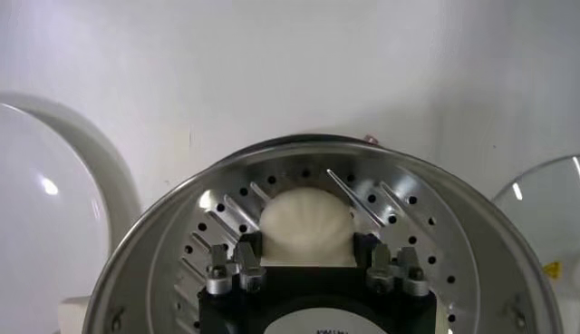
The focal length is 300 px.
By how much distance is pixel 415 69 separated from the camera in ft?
1.218

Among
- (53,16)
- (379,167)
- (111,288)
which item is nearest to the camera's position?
(111,288)

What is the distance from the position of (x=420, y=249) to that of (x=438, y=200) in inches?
1.69

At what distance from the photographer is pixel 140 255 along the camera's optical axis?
0.209m

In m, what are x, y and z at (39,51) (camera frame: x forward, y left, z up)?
(0.360, 0.307, 0.144)

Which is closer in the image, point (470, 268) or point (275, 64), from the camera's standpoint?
point (470, 268)

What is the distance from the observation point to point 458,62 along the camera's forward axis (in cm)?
37.1

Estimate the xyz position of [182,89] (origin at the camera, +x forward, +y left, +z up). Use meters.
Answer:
(0.370, 0.137, 0.100)

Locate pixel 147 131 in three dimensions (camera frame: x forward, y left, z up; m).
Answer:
(0.376, 0.184, 0.049)

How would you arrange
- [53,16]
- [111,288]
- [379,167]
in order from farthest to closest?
1. [53,16]
2. [379,167]
3. [111,288]

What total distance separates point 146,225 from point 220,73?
0.247 meters

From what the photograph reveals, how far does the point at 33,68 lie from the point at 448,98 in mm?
513

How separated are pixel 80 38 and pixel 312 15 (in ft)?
0.922

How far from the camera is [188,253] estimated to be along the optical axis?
0.247 metres

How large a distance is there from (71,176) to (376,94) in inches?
15.47

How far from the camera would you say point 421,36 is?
0.366m

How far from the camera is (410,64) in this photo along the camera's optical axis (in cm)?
37.0

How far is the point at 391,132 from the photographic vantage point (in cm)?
38.1

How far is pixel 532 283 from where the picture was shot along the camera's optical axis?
17.9cm

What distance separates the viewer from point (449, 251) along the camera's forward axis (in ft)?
0.801

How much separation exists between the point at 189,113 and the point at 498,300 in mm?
363

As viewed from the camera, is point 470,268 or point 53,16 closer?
point 470,268

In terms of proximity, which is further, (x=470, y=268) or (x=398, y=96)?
(x=398, y=96)
